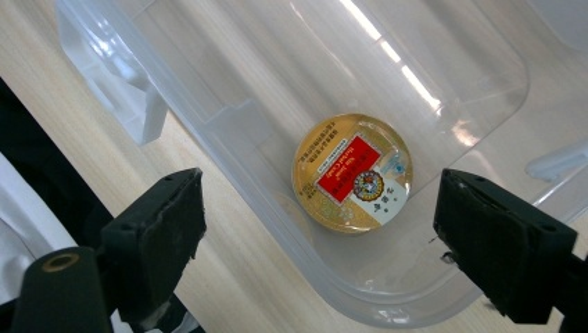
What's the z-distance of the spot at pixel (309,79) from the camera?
around 0.202 m
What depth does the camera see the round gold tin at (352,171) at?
around 0.172 m
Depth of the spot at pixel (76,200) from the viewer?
around 0.219 m
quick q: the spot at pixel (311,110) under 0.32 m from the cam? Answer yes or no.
yes
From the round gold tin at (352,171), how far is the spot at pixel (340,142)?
around 0.018 m
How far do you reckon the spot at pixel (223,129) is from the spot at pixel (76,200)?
around 0.124 m
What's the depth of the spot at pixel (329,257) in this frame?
around 0.199 m
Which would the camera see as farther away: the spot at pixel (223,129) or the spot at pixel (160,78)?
the spot at pixel (223,129)
